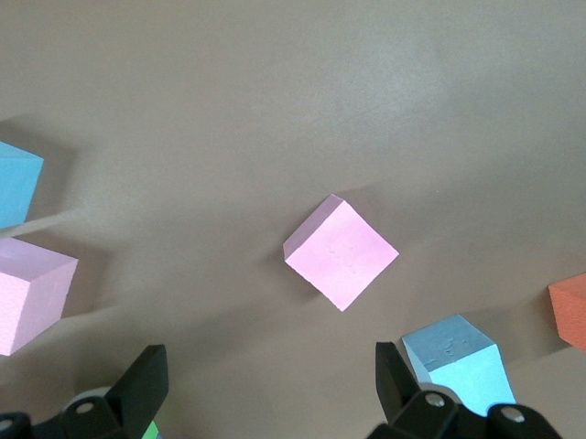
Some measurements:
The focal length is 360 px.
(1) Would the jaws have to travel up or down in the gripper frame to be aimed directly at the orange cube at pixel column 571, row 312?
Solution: down
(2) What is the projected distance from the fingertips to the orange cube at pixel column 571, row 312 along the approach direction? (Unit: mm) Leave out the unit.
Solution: 153
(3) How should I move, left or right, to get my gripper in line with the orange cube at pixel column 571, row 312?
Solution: right
